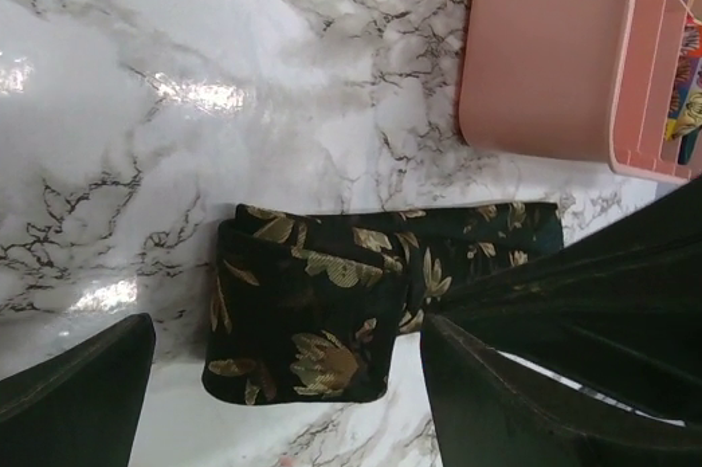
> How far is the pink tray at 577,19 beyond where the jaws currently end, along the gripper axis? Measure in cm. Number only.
15.6
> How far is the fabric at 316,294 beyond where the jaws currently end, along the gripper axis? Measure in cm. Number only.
1.7
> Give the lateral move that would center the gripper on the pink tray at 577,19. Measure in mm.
131 to the right
